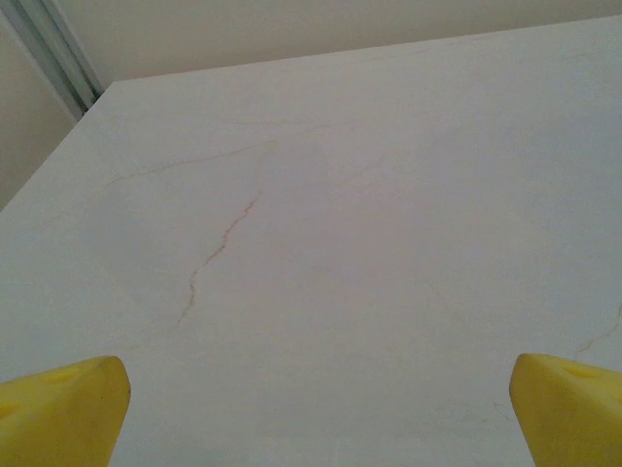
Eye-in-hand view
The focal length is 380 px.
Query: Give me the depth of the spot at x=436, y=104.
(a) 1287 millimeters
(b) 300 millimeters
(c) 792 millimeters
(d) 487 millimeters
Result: b
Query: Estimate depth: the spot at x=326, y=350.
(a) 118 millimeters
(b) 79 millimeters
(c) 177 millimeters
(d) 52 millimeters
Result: c
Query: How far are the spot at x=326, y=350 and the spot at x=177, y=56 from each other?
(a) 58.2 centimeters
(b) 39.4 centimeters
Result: b
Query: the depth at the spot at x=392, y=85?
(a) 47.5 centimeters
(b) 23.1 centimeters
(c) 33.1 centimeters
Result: c
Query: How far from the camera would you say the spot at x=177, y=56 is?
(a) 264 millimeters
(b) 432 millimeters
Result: b
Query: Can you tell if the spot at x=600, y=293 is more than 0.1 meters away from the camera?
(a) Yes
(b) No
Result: a
